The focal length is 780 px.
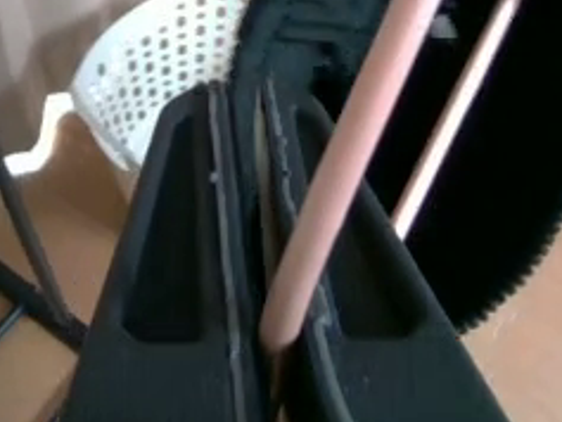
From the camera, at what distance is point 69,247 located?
1.30 metres

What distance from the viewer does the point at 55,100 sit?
130.1cm

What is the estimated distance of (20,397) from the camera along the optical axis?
3.849 ft

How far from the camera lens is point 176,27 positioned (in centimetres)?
123.0

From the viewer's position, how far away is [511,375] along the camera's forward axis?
126.5 centimetres

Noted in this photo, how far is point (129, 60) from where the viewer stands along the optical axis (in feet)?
3.97
